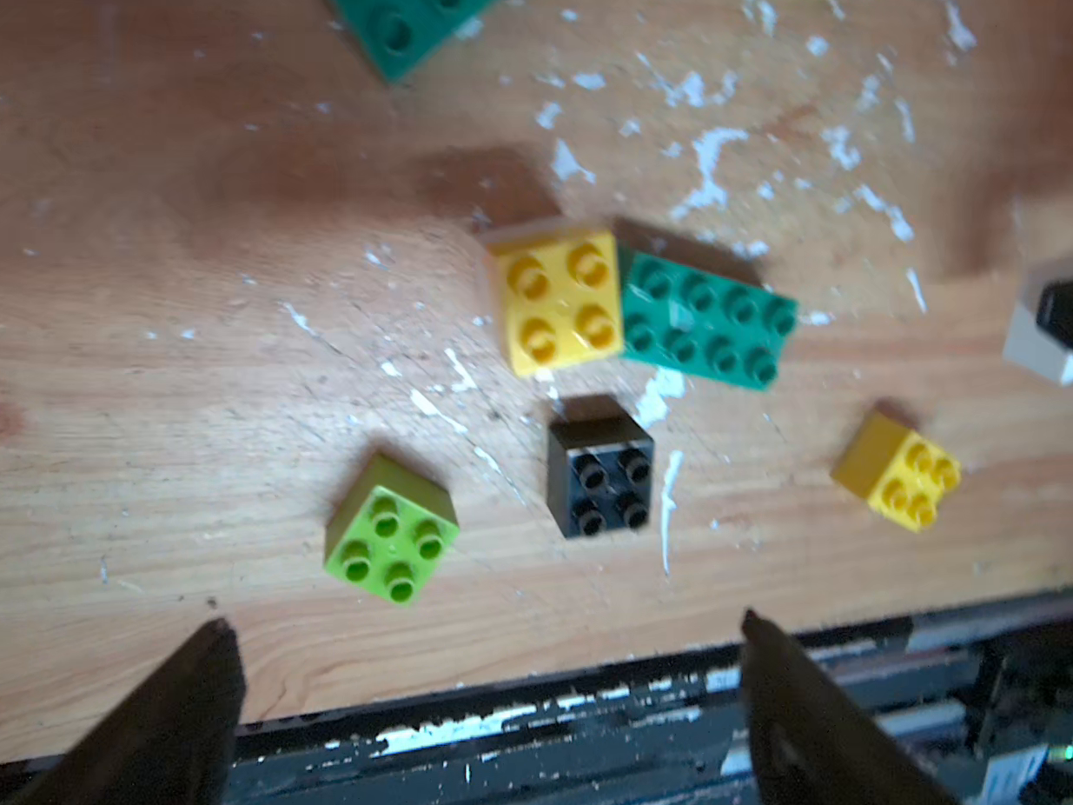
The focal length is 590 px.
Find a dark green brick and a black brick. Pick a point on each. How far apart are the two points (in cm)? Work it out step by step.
Dark green brick: at (707, 333), depth: about 19.1 cm
Black brick: at (600, 466), depth: about 19.1 cm
Offset across the image: about 5.3 cm
Depth offset = 19.1 - 19.1 = 0.0 cm
Straight-line distance = sqrt(offset across the image^2 + depth offset^2) = sqrt(5.3^2 + 0.0^2) = 5.3 cm
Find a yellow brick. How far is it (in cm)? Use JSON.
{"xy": [553, 298], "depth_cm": 15.2}
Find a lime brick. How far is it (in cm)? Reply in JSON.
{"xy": [390, 530], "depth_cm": 18.0}
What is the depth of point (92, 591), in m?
0.19
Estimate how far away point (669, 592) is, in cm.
24.1
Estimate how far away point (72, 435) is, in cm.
17.3
